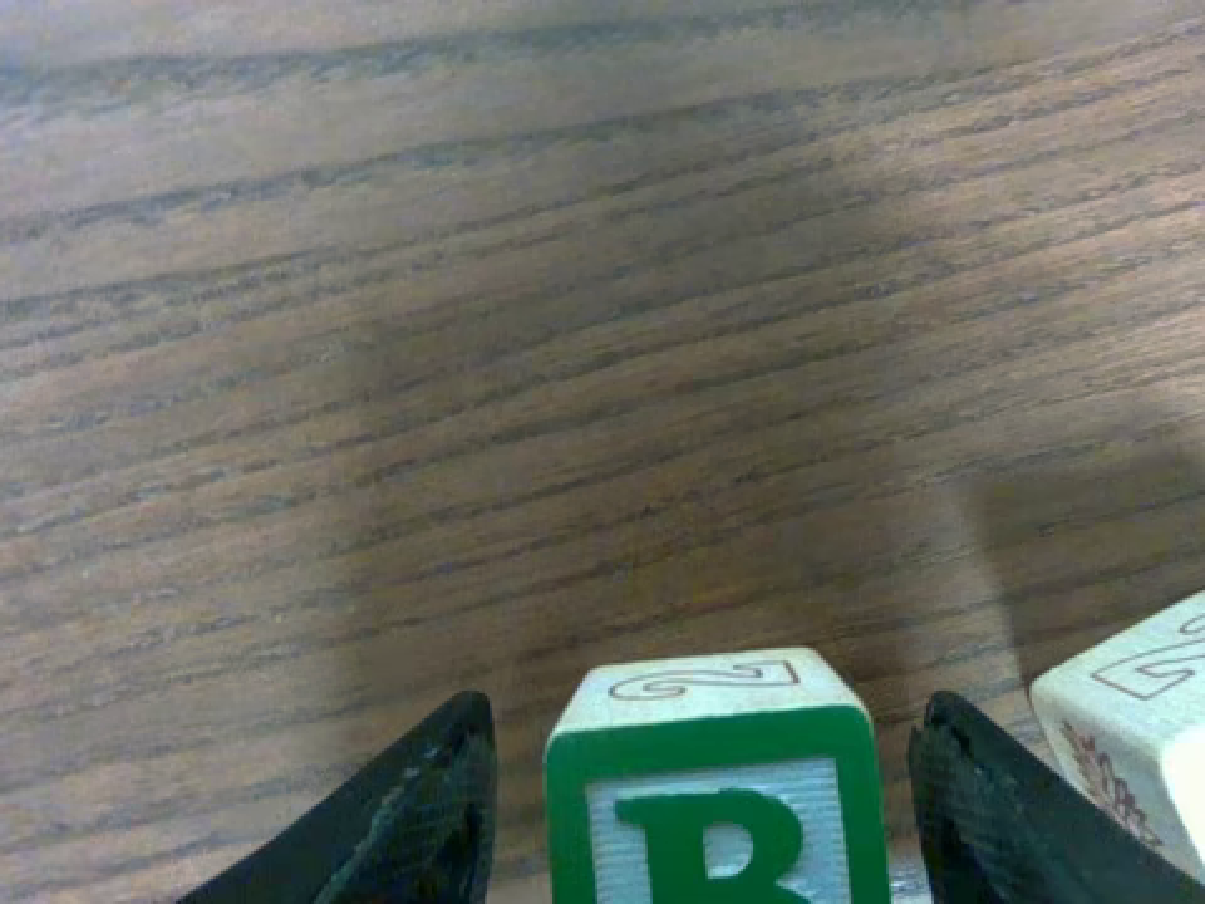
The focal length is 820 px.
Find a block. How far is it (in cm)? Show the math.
Position in the image: (711, 754)
Edges: (546, 775), (877, 775)
Size in the image = 877 - 546 = 331 px
Real size: about 2.9 cm
Depth = focal length * real size / size in the image = 820 * 2.9 / 331 = 7.2 cm
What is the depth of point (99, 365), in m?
0.104
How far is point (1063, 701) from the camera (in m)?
0.095
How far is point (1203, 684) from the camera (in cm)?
8.1
